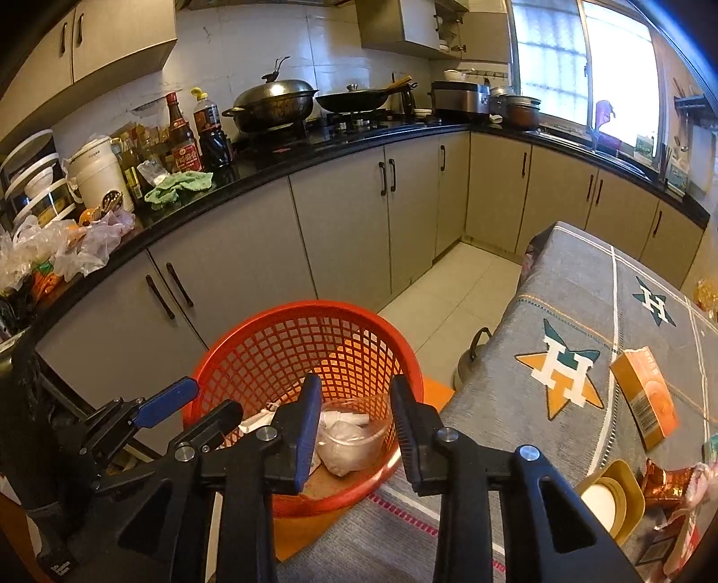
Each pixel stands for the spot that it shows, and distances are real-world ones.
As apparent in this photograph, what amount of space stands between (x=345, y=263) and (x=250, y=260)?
1.210 feet

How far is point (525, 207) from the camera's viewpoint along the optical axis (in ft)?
3.934

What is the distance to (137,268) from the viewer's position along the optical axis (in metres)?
0.450

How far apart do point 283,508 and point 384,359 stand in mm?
161

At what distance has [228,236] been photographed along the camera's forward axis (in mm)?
592

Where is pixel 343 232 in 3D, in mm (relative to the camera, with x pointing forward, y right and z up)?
(870, -34, 252)

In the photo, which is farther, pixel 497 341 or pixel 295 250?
pixel 295 250

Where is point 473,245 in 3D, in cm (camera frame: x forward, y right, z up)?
(162.1, 76.9, 41.3)

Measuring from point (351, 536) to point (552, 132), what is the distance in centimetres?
206.9

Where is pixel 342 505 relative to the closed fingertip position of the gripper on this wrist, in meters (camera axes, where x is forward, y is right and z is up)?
(0.009, -0.008, -0.084)

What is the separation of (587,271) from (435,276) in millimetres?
1162

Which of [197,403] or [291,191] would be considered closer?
[197,403]

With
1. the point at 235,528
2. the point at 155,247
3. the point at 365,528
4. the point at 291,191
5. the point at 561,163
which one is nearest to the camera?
the point at 235,528

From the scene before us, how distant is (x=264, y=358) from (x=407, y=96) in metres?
1.652

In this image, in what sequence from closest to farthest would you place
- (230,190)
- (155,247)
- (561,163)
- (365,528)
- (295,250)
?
(365,528) < (155,247) < (230,190) < (295,250) < (561,163)

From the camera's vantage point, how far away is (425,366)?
105.4 cm

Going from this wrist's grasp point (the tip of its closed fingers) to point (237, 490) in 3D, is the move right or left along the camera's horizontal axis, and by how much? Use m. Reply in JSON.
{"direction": "left", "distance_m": 0.030}

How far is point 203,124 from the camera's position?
0.563 m

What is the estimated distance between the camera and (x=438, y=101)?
115.9 cm

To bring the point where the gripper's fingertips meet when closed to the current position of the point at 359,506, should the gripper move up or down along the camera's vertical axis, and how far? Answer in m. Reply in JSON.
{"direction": "down", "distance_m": 0.089}

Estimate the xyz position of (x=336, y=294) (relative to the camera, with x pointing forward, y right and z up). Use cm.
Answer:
(99.1, -6.2, 5.5)

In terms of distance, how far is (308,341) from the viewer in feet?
1.011

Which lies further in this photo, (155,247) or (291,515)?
(155,247)

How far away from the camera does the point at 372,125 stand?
0.922 meters

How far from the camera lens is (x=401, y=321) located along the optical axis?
48.51 inches

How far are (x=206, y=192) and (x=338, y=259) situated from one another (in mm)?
496

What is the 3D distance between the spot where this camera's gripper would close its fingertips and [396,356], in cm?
10.9
